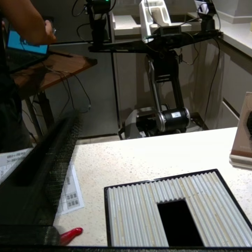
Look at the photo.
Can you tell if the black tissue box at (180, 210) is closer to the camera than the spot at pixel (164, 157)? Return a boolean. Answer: true
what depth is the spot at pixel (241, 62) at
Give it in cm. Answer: Roughly 119.8 centimetres.
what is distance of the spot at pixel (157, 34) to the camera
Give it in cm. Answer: That's 120.2 centimetres.
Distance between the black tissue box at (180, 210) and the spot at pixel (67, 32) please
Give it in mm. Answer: About 1601 millimetres.
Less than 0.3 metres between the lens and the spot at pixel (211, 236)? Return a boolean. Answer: true
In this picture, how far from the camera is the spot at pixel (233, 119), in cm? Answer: It's 136.1 centimetres away.
